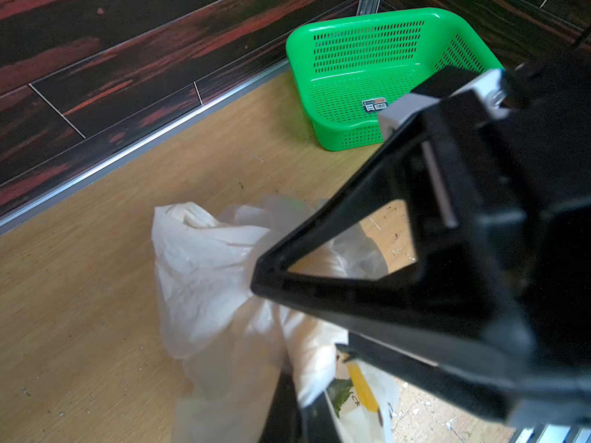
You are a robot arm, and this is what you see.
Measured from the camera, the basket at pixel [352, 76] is 0.562m away.
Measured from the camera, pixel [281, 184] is 0.454m away.
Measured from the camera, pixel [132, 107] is 0.451m away.
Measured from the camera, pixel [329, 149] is 0.474m away.
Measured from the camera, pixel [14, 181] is 0.409m away.
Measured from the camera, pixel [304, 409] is 0.067m away.
